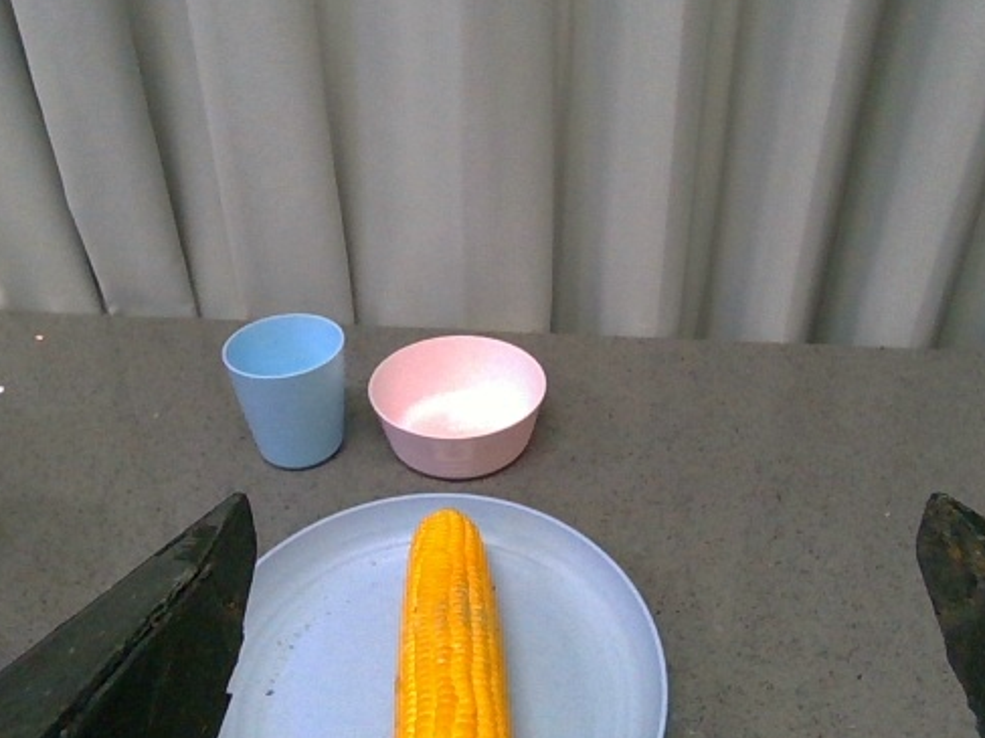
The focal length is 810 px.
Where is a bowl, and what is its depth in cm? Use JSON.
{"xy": [456, 399], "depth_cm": 60.5}
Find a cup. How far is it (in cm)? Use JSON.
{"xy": [290, 383], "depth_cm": 49.9}
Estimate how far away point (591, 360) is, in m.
0.66
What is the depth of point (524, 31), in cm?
58.1
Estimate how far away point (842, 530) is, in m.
0.49
